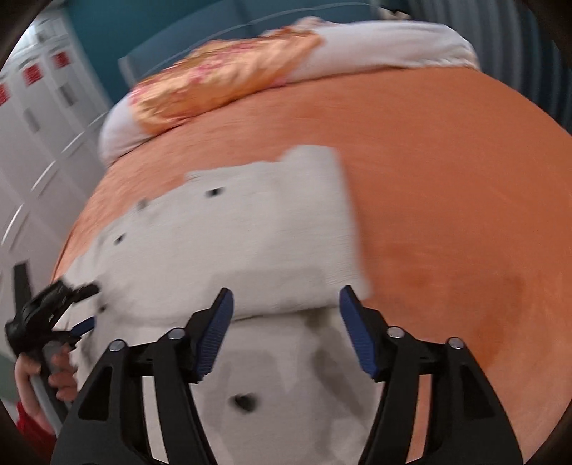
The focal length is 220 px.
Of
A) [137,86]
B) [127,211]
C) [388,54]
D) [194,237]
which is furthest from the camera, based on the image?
[137,86]

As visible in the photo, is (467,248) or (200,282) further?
(200,282)

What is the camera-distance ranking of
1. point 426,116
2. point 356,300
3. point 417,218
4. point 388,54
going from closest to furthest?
point 356,300 → point 417,218 → point 426,116 → point 388,54

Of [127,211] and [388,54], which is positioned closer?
[127,211]

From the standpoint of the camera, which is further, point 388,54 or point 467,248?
point 388,54

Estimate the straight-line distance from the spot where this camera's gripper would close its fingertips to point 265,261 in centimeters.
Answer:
5.3

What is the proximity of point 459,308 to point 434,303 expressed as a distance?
0.022 meters

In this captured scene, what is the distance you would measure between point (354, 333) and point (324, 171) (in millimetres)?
176

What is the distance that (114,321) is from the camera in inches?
7.40

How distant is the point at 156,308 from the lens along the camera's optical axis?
0.182 m

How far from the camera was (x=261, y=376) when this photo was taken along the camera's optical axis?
0.396ft

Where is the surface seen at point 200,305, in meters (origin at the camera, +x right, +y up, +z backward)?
(-0.073, -0.065, -0.170)

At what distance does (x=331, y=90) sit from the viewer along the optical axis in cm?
43.6

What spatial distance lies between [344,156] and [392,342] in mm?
232

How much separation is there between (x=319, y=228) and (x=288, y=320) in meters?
0.079

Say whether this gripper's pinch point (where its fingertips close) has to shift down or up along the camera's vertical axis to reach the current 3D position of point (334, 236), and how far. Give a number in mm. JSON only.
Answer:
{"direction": "up", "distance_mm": 31}

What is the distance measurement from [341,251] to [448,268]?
9.0cm

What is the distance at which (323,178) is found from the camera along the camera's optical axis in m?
0.220

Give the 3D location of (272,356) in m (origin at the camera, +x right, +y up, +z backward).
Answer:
(-0.009, -0.084, -0.128)

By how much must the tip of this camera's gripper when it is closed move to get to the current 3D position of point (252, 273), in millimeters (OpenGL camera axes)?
(-28, 1, -46)

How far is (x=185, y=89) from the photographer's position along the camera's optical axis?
0.573m

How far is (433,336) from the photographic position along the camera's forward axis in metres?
0.110

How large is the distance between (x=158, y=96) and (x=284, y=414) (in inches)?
35.18

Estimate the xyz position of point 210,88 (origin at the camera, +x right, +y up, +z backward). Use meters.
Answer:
(-0.243, 0.459, -0.573)

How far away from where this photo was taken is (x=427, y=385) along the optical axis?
9.1 cm

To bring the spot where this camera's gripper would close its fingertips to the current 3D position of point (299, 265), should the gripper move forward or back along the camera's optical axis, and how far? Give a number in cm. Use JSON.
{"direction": "forward", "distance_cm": 3.6}

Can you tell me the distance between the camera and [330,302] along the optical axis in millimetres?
140
